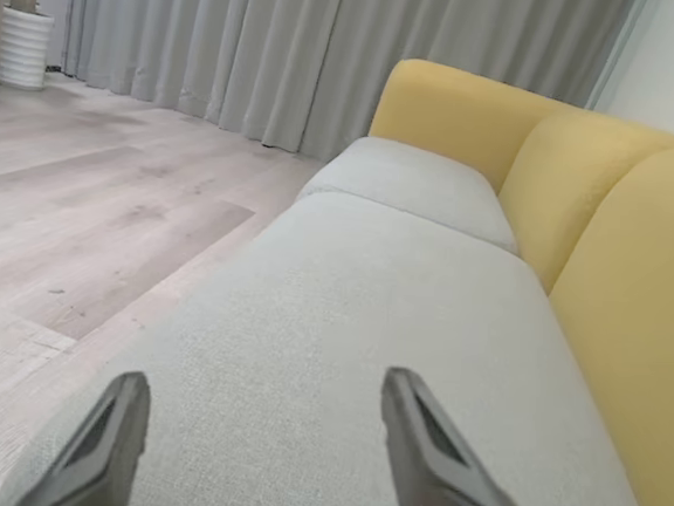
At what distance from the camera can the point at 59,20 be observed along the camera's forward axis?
342.0 centimetres

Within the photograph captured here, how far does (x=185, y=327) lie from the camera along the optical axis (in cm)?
59.4

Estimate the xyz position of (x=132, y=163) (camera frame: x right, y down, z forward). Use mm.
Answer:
(-821, -361, 2311)

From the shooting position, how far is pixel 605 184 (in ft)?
4.43

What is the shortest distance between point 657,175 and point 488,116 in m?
1.36

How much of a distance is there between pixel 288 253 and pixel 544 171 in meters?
1.19

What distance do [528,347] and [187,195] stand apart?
5.225ft

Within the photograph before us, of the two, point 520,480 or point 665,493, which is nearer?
point 520,480

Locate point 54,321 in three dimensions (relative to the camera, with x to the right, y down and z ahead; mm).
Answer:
(-580, 136, 1117)

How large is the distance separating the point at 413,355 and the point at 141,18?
3.36 metres

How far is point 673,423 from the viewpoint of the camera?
67.2 cm

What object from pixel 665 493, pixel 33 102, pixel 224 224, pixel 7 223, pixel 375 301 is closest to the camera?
pixel 665 493

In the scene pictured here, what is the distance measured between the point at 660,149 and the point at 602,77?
1.97 m

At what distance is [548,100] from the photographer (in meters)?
2.50

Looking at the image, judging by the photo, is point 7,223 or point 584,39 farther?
point 584,39

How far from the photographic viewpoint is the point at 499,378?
696mm

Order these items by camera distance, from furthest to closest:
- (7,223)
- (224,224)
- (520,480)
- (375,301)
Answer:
(224,224) → (7,223) → (375,301) → (520,480)

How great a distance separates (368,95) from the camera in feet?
11.01

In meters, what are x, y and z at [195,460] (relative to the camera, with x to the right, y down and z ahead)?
(-0.106, 0.158, 0.413)

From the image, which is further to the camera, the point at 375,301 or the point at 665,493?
the point at 375,301

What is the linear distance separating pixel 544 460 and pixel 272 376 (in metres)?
0.28

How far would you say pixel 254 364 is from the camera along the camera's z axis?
0.55 metres

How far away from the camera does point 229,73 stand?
3.44 m
